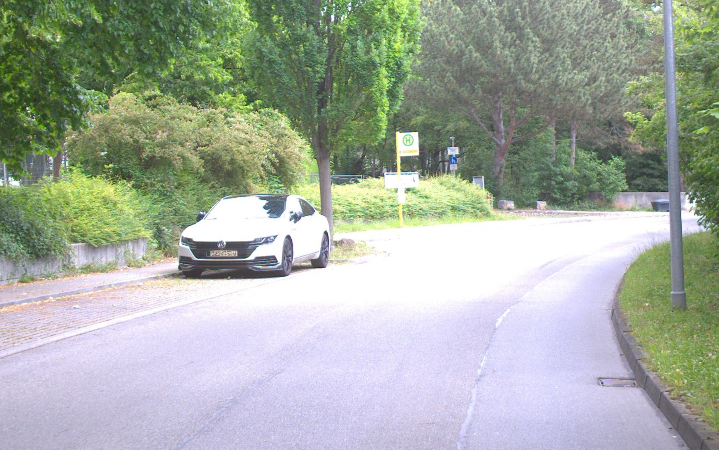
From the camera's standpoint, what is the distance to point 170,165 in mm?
32065

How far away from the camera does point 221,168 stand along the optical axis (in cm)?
3380

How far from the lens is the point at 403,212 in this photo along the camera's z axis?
52.5 meters

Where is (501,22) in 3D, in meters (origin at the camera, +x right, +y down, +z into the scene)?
(6.95, -9.83, 69.46)

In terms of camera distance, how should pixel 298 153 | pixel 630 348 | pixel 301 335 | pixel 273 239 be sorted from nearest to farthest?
1. pixel 630 348
2. pixel 301 335
3. pixel 273 239
4. pixel 298 153

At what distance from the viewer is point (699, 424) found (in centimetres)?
882

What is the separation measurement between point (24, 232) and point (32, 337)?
27.6 feet

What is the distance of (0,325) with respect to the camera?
15.6 m

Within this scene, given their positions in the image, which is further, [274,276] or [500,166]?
[500,166]

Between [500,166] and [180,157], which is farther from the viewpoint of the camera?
[500,166]

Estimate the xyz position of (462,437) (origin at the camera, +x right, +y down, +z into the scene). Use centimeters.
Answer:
(64, 131, 889)

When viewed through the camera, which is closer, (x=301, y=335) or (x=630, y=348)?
(x=630, y=348)

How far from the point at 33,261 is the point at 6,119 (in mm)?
3609

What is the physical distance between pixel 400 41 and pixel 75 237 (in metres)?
9.62

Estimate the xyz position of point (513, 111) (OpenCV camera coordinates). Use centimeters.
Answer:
(816, -596, 7549)

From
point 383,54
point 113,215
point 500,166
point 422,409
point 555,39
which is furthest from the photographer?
point 500,166

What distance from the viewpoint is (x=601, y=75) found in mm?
68982

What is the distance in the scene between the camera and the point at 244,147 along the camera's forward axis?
110ft

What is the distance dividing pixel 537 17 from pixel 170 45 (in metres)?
49.6

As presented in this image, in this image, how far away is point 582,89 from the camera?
2758 inches

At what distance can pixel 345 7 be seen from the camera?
29.5 m

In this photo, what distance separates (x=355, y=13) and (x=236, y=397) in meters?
19.9

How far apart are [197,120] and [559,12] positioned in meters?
38.9
